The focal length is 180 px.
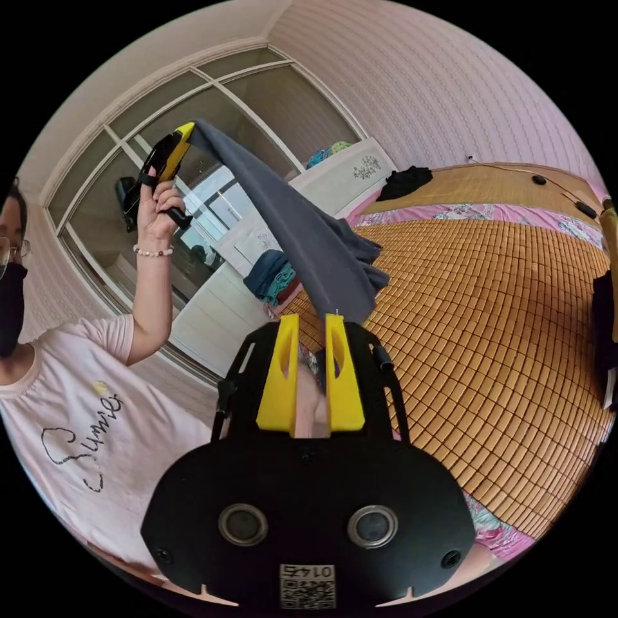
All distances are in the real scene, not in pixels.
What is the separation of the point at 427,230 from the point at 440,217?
0.125 m

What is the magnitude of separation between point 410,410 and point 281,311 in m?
0.848

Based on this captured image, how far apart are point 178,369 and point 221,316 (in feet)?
2.090

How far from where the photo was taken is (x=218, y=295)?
138.8 centimetres

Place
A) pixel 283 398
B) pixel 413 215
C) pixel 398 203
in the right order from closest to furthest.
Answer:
1. pixel 283 398
2. pixel 413 215
3. pixel 398 203

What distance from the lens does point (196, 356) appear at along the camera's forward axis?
1437 mm

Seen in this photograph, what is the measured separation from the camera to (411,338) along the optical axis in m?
0.448

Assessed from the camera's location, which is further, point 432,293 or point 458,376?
point 432,293

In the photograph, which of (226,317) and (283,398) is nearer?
(283,398)

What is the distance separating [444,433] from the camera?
0.829 feet

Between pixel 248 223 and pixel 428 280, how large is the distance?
4.011ft

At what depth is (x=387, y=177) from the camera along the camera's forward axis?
4.698ft

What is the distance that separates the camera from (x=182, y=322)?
52.65 inches

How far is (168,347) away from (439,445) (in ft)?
6.091

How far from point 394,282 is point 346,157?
1.499 m

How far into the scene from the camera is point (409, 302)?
1.730 feet

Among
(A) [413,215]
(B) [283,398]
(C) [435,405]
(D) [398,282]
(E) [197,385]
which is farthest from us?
(E) [197,385]

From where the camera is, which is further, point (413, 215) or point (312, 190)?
point (312, 190)

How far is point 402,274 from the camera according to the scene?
62.2 cm

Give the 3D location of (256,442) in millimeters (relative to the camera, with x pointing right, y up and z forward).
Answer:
(-17, -40, 47)

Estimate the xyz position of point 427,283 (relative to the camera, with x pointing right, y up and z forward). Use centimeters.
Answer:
(39.1, 10.7, 52.1)

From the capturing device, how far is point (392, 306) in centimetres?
56.1

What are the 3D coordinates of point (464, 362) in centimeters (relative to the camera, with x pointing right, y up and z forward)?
(35.2, -10.5, 31.3)
